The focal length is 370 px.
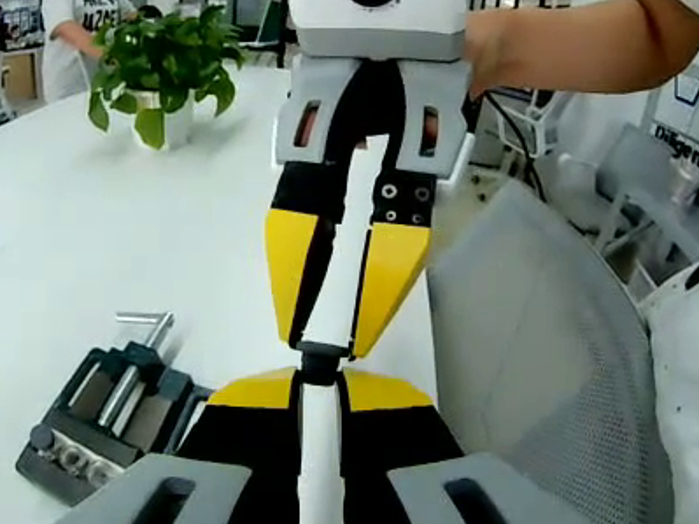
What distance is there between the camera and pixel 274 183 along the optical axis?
25.09 inches

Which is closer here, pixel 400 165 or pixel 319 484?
pixel 400 165

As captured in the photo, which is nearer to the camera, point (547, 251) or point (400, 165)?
point (400, 165)

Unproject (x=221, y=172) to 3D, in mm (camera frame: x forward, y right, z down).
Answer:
(641, -235, -163)

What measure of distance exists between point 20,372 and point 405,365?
384mm

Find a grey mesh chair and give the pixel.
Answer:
[563,384]

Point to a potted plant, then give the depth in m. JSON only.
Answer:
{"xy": [162, 67], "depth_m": 0.568}

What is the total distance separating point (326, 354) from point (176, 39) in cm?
70.1

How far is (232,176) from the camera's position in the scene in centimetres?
63.7

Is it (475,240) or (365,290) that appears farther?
(475,240)

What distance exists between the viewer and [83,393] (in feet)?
0.76

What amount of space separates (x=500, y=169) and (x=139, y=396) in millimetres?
3099

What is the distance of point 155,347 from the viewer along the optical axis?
27.5 cm

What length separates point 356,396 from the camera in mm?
100

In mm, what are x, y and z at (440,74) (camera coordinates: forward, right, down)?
(146, 42, -81)

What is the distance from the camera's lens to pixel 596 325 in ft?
0.84

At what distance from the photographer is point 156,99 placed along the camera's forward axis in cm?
58.8

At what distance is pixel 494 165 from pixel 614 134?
1.32 metres

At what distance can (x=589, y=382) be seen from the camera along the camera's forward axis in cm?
23.6
